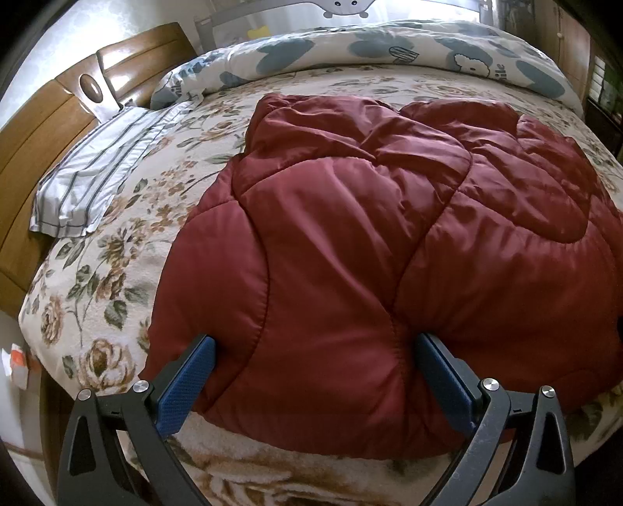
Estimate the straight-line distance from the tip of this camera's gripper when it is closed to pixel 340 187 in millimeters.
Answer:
80

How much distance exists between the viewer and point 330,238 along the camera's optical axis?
4.85 inches

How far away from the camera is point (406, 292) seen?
4.46 inches

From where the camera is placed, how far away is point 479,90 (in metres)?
0.473

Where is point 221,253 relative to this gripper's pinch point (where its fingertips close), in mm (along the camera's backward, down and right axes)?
(-4, -40, -54)

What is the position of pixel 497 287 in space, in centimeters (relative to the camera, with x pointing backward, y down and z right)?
(-9.7, 1.3, 9.2)

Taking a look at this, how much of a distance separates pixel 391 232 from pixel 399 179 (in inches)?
1.61

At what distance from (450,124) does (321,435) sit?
269 mm

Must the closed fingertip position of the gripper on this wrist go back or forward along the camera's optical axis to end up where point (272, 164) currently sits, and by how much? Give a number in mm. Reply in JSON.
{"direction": "forward", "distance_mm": 47}

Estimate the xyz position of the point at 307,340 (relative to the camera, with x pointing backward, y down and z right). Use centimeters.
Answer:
(-10.7, 3.5, -0.4)

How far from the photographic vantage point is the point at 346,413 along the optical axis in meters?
0.095

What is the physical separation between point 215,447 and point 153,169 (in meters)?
0.618

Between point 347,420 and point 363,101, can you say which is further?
point 363,101

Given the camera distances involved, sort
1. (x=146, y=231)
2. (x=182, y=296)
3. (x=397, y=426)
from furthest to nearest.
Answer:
(x=146, y=231) → (x=182, y=296) → (x=397, y=426)

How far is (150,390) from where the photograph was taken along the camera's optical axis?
0.200 feet

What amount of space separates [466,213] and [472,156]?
7.3 centimetres

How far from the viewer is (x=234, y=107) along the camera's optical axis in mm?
599

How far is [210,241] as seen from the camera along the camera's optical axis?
14.3 centimetres

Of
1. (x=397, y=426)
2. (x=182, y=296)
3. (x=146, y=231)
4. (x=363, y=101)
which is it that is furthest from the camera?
(x=146, y=231)

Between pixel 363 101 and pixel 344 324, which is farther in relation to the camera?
pixel 363 101

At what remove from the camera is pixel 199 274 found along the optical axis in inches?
5.21

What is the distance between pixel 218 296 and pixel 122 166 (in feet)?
2.500

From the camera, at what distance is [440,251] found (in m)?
0.111

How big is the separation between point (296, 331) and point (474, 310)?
0.300ft

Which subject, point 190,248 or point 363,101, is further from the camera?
point 363,101

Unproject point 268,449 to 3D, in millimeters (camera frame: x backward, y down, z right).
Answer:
(-146, 145, -36)

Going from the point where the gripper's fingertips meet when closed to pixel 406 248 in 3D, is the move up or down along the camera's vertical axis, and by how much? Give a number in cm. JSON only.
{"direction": "up", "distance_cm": 4.2}
